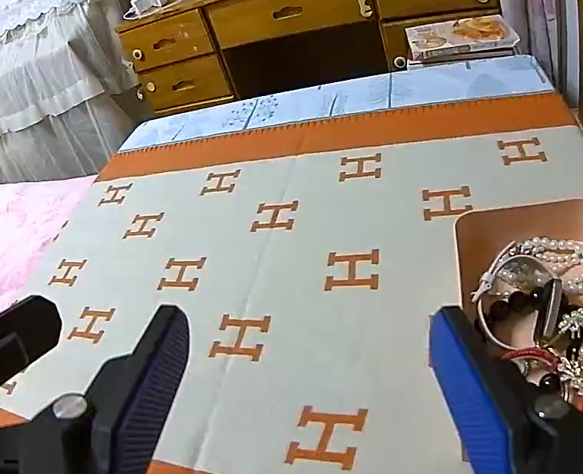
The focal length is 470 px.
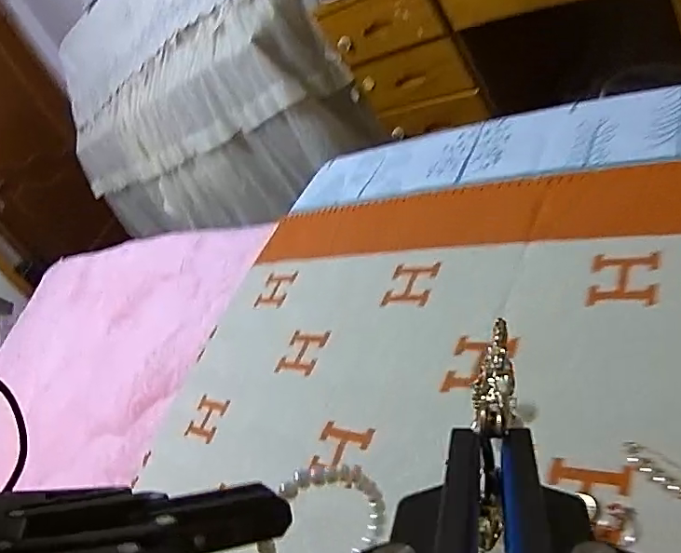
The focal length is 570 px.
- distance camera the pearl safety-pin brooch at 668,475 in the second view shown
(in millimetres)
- 226 mm
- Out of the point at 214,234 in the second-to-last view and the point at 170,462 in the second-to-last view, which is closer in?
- the point at 170,462 in the second-to-last view
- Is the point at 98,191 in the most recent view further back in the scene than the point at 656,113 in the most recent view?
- yes
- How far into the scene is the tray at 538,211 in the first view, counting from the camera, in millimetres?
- 321 mm
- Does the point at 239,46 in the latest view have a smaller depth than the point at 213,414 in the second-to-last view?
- no
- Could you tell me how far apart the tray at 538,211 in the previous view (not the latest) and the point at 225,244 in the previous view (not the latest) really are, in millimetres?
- 297 mm
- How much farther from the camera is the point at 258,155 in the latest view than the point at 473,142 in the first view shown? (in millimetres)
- 1230 mm
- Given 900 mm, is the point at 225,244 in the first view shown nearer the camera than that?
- yes
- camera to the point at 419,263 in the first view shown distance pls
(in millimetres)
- 378 mm
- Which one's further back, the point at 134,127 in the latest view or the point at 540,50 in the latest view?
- the point at 134,127 in the latest view
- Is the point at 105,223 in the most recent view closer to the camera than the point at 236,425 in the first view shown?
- no
